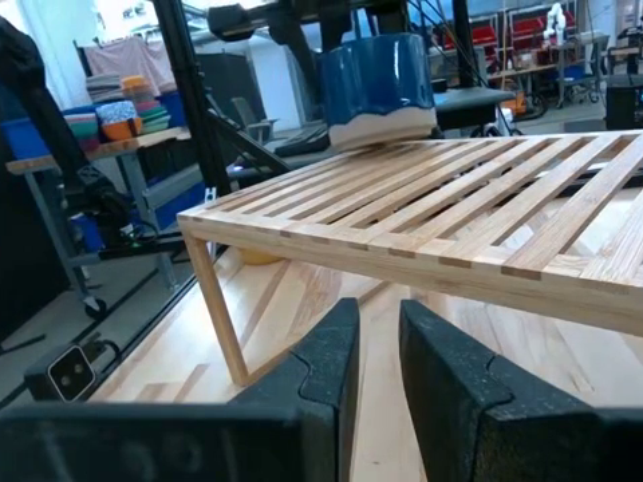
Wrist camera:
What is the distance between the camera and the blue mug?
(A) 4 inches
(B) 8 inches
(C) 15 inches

C

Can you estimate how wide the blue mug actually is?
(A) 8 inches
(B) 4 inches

B

